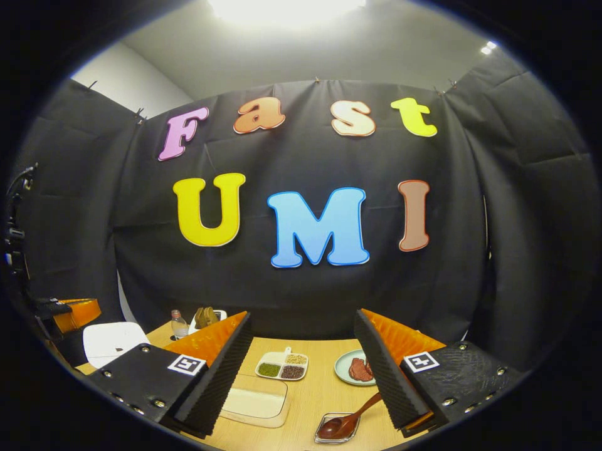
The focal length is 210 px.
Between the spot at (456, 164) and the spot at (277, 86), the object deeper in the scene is the spot at (277, 86).
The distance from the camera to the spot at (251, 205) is 76.4 cm.
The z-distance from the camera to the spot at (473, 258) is 61.2 cm.
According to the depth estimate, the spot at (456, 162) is 68.6 cm from the camera.
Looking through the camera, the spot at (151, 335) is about 56.8 cm away.
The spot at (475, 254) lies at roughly 61.1 cm from the camera.
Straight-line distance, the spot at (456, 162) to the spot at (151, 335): 162.2 cm.
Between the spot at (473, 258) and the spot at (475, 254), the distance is 2.3 cm.
